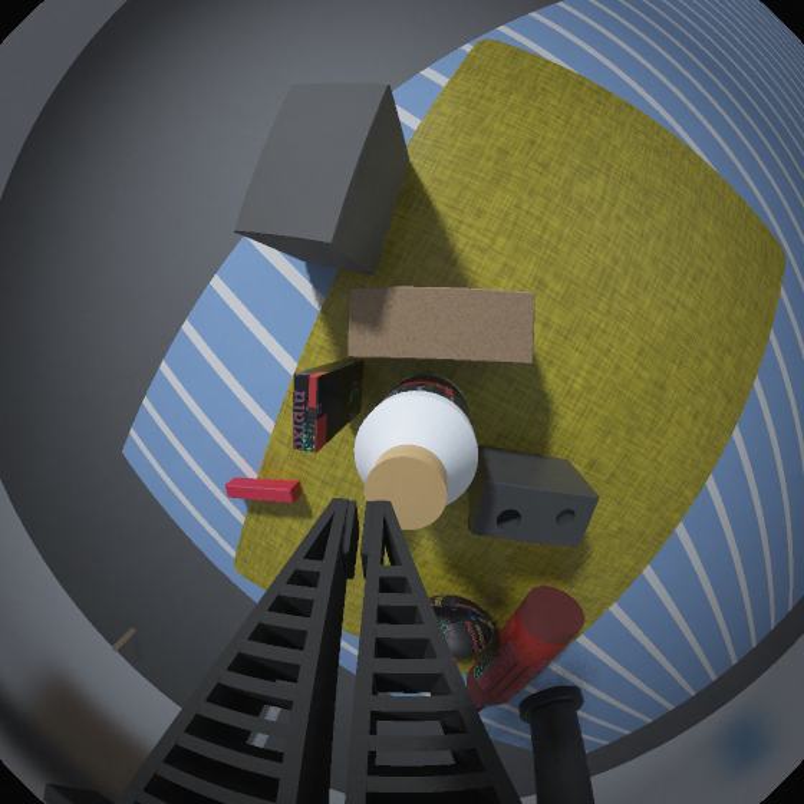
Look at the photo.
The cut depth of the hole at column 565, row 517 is 5 mm.
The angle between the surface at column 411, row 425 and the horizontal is 57 degrees.
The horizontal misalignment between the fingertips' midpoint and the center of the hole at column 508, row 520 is 82 mm.
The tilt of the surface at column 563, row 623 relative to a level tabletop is 90 degrees.
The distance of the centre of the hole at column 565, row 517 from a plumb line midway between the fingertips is 111 mm.
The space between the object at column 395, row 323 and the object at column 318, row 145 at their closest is 16 mm.
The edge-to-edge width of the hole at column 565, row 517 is 12 mm.
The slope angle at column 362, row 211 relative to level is 90 degrees.
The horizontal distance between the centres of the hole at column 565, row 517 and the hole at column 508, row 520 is 36 mm.
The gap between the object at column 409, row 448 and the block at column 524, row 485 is 14 mm.
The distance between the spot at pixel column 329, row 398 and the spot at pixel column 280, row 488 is 120 mm.
